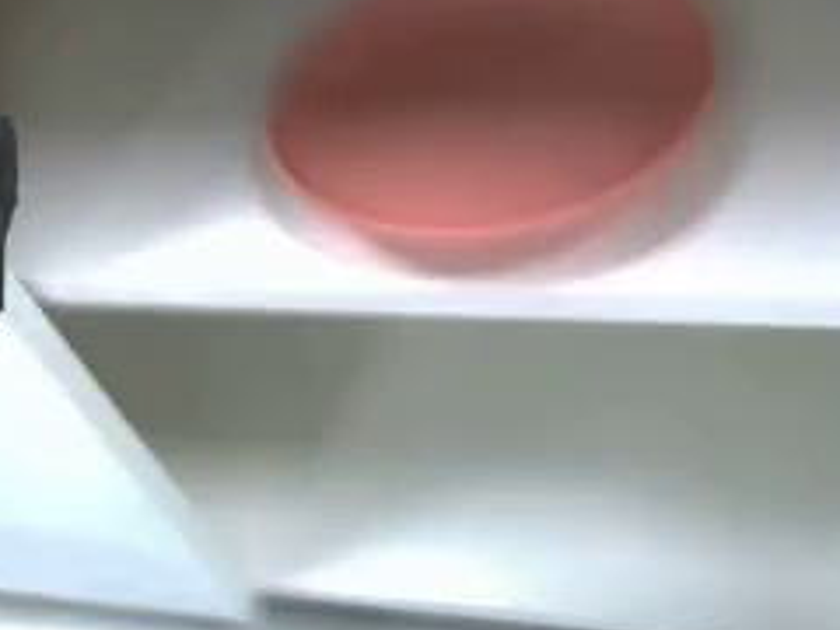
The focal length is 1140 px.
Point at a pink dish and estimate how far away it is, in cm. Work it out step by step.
Position in the image: (491, 96)
Endpoints: (267, 108), (712, 108)
Size in pixels = 712 - 267 = 445 px
Actual size ≈ 17.2 cm
Distance = focal length · actual size / size in pixels = 1140 · 17.2 / 445 = 44.1 cm
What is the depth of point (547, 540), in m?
0.614
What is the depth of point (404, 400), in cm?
69.1
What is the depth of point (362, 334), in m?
0.728
